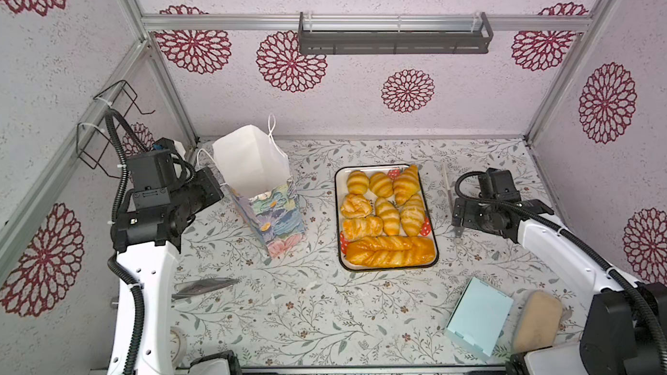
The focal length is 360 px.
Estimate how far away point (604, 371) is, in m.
0.447
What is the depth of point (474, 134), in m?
1.280
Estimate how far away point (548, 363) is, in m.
0.601
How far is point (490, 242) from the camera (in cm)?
98.7
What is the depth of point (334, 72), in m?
1.097
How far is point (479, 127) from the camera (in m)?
1.279
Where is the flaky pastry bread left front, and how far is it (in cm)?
(355, 227), 96.0 cm
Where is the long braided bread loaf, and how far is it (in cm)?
(370, 251), 92.6 cm
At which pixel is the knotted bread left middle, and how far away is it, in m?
(352, 205), 1.013 m
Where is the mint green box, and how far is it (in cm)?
(480, 310), 83.7 cm
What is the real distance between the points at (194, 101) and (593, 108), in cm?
118.8
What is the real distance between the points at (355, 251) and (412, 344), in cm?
25.6
